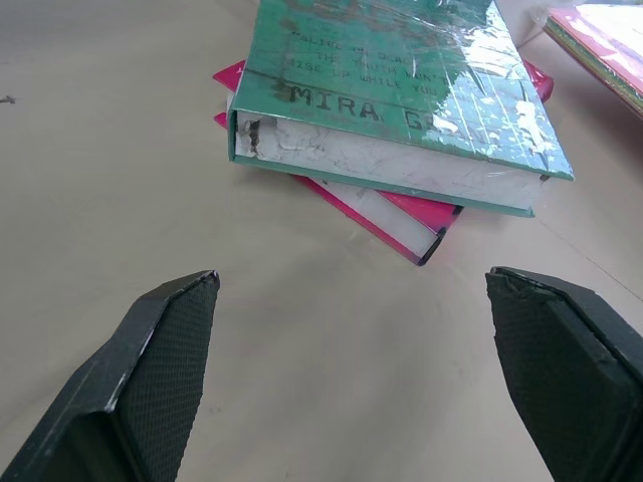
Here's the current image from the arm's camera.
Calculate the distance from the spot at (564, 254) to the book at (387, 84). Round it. 13 cm
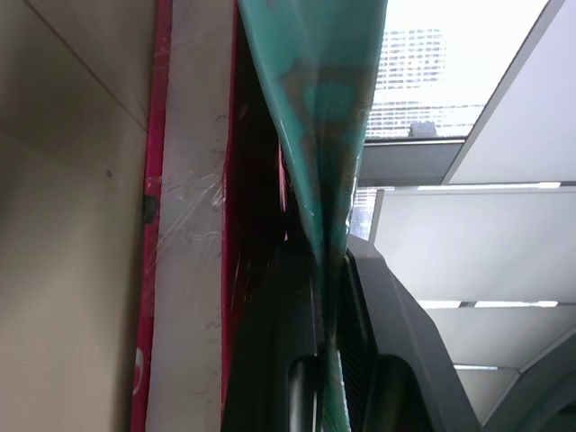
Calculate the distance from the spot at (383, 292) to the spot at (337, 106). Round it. 4 cm
